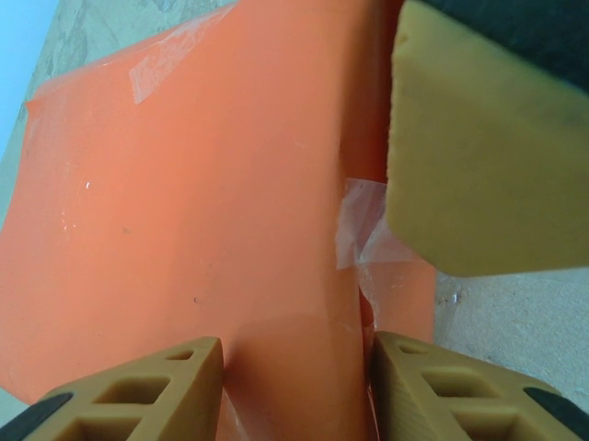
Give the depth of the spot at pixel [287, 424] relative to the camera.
8 centimeters
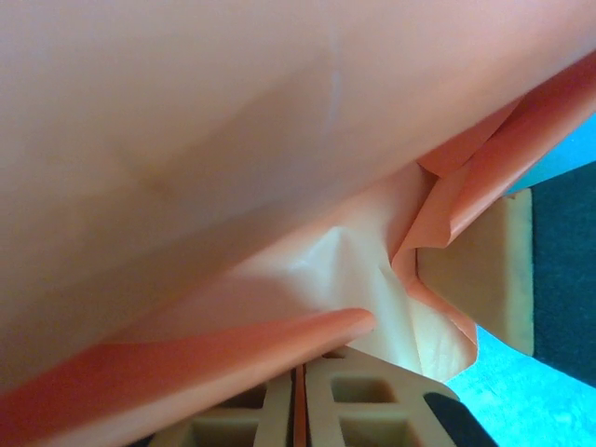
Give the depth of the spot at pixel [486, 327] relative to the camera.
8 centimeters
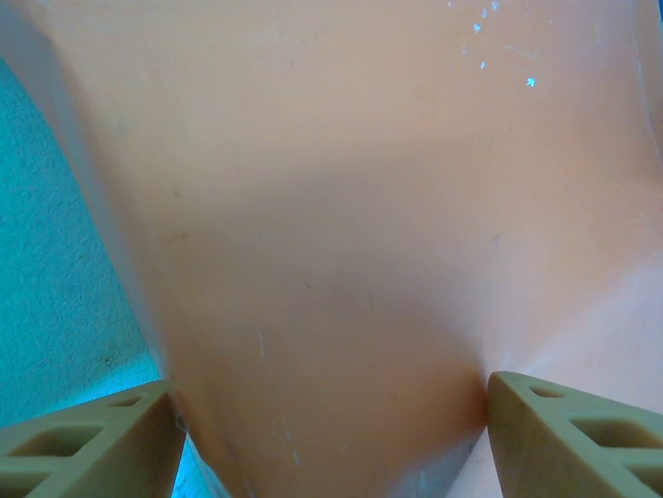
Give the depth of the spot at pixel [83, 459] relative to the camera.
6 centimeters
